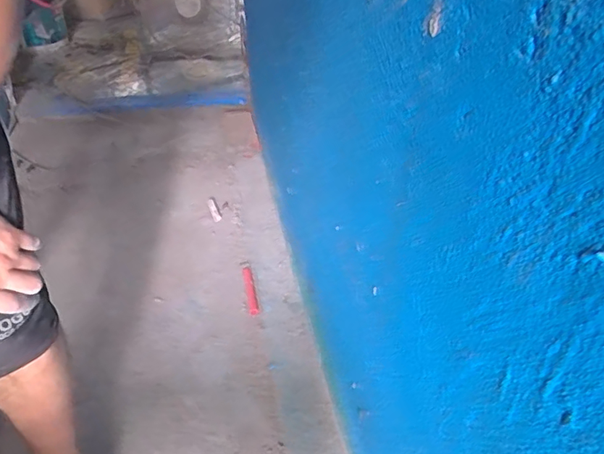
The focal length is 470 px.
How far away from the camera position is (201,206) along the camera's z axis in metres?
1.37

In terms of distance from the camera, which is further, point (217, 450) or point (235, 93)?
point (235, 93)

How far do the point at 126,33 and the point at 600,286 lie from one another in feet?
7.83

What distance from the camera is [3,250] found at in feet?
1.51

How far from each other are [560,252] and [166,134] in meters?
1.57

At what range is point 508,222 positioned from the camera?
282 millimetres

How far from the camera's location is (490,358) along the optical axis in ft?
1.05

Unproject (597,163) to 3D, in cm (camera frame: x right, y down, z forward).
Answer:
(13.4, -2.9, 21.4)

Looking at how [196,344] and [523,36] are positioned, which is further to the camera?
[196,344]

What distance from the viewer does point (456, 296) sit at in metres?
0.36

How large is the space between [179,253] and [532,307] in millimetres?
1074

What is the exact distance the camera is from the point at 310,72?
71.4 cm

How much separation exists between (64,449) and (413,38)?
2.258 ft

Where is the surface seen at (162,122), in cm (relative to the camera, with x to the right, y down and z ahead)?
(-50.0, -37.3, 169.8)

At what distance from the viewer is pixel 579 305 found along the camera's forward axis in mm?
234

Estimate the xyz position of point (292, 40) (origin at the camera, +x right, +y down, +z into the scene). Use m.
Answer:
(-0.016, -0.310, 0.791)

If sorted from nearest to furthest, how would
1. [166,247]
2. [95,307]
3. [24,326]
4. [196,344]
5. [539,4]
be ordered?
[539,4] < [24,326] < [196,344] < [95,307] < [166,247]

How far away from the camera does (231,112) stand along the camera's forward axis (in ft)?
5.40

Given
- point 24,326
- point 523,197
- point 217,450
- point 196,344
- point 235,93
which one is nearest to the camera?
point 523,197

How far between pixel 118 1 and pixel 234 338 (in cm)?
194.2

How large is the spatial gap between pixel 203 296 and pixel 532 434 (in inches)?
36.05

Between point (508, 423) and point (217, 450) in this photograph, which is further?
point (217, 450)

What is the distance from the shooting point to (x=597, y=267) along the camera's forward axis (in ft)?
0.72
